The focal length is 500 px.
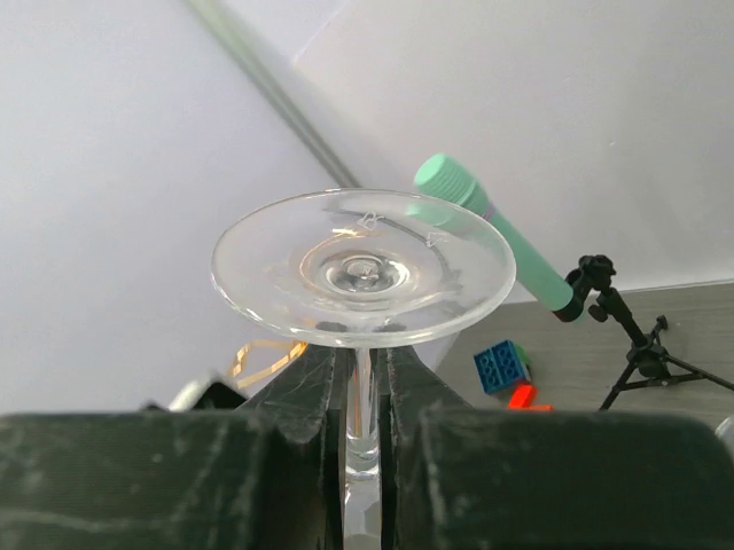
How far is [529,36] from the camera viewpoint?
59.8cm

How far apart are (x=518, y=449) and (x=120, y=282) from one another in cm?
81.6

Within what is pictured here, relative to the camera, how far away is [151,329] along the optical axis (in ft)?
2.525

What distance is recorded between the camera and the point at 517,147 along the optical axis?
721 millimetres

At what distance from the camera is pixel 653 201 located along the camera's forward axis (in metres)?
0.646

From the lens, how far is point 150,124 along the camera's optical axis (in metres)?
0.805

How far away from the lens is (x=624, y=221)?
0.696 m

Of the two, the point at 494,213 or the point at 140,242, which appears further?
the point at 140,242

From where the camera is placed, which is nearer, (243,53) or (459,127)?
(459,127)

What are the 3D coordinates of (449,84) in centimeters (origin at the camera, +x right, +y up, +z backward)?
(11.9, 27.8, -71.8)

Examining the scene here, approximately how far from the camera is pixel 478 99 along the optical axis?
2.309 ft

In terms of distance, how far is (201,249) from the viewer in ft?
2.709

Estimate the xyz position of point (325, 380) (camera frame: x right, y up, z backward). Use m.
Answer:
(-0.008, -0.020, -0.095)

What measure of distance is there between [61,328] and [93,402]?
4.57 inches

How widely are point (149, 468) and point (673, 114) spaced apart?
670 mm

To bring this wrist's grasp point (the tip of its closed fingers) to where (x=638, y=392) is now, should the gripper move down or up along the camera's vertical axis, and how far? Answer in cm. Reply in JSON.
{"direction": "down", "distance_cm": 12.7}

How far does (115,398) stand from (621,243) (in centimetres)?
78.1

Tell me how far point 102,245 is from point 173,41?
1.218 feet

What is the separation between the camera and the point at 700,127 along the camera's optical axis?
1.808 ft

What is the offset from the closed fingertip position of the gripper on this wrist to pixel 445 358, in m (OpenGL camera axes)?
(0.153, -0.144, -0.809)

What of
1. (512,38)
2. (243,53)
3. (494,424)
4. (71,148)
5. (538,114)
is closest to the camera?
(494,424)

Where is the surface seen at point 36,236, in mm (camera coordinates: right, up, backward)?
(-467, 54, -700)

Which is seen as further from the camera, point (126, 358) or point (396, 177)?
point (396, 177)

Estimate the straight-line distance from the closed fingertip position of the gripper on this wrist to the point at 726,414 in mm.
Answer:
533

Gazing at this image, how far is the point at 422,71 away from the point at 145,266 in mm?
518

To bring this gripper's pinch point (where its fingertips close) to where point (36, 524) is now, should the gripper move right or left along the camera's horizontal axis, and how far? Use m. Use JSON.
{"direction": "left", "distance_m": 0.019}

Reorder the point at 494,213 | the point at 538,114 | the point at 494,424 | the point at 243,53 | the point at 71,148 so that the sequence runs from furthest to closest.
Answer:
the point at 243,53
the point at 71,148
the point at 538,114
the point at 494,213
the point at 494,424
